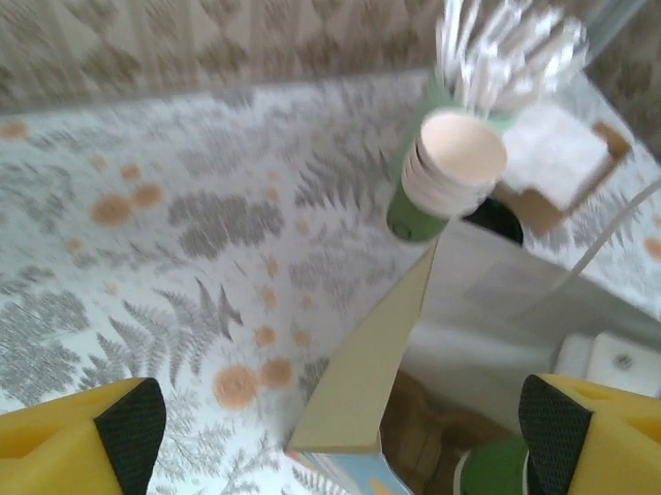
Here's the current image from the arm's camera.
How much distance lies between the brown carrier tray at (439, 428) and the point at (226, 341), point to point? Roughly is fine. Roughly 22 cm
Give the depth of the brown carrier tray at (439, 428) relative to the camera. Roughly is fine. Roughly 37 cm
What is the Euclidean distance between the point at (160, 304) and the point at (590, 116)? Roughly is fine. Roughly 75 cm
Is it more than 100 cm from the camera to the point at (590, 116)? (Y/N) N
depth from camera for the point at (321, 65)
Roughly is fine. Roughly 63 cm
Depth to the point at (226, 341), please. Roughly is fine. Roughly 40 cm
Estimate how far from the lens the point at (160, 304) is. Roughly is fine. Roughly 41 cm
